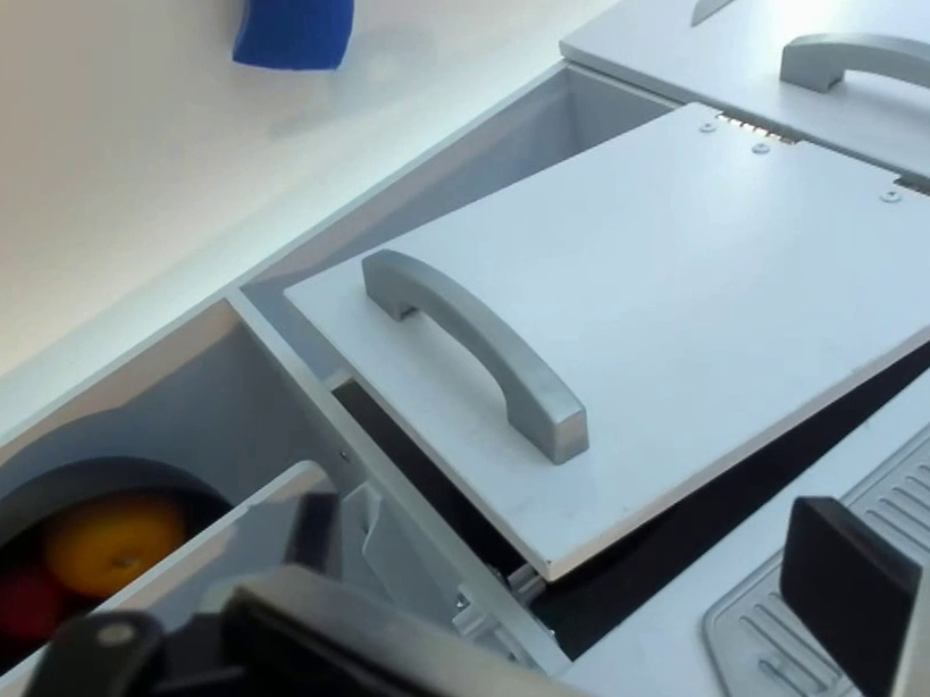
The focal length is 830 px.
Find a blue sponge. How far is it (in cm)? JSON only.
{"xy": [293, 35], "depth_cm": 45.7}
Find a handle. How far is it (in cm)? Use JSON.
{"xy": [409, 287], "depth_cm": 30.4}
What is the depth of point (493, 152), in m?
0.511
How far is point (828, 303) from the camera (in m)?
0.297
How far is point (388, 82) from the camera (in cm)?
52.6
